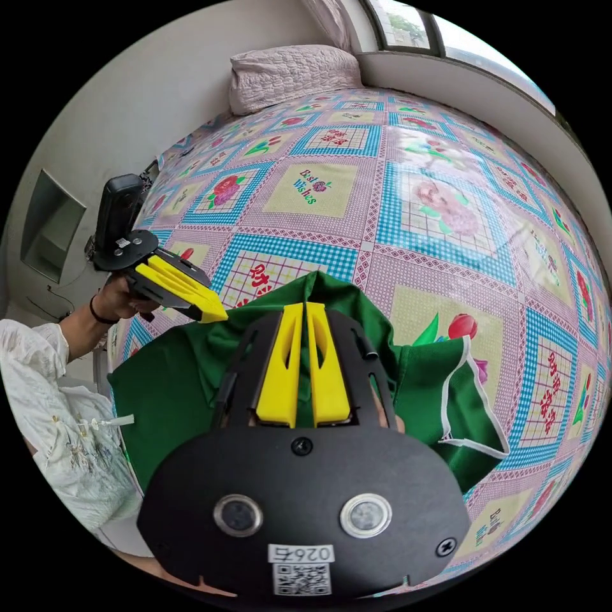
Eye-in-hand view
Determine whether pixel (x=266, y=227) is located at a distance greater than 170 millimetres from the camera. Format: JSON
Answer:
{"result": true}
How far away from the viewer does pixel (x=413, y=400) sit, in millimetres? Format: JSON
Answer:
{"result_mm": 150}
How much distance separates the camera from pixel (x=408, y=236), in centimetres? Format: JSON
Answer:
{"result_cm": 22.0}
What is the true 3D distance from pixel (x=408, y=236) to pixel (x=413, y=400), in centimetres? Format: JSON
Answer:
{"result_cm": 21.3}
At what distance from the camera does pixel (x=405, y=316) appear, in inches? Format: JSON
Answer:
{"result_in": 7.5}
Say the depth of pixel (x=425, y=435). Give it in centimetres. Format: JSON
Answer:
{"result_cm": 12.9}
